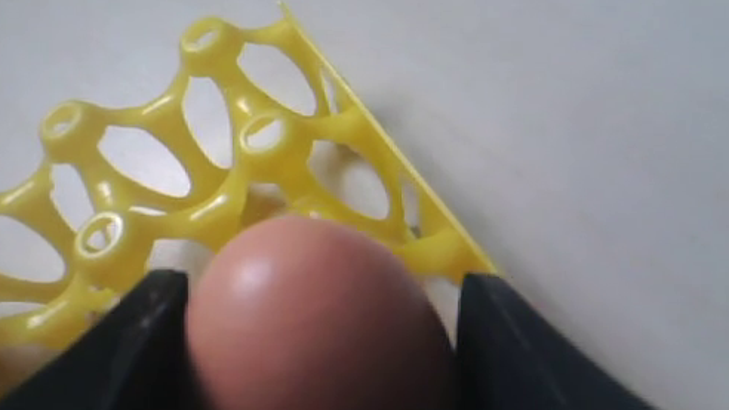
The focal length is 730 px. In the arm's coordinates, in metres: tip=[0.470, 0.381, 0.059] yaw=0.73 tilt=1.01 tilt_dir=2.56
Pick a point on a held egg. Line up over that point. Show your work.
Held egg: at (311, 360)
Going straight down, the gripper lands at: (328, 323)
Offset right in the image ≈ 0.006 m, after correcting for the viewing angle (in raw pixels, the point is left of the landing spot)
Offset up in the image ≈ -0.012 m
Image right, in the arm's axes = (cos(yaw), sin(yaw)) = (cos(0.73), sin(0.73)) = (0.745, 0.667)
Image up, in the arm's axes = (-sin(yaw), cos(yaw)) = (-0.667, 0.745)
Move = offset right × image right + offset up × image up = 0.006 × (0.745, 0.667) + (-0.012) × (-0.667, 0.745) = (0.012, -0.005) m
New position = tip + move = (0.470, 0.381) + (0.012, -0.005) = (0.482, 0.376) m
Length of the move = √(0.012² + (-0.005)²) = 0.013 m
Lined up already (within 0.02 m)? 0.013 < 0.02, so yes
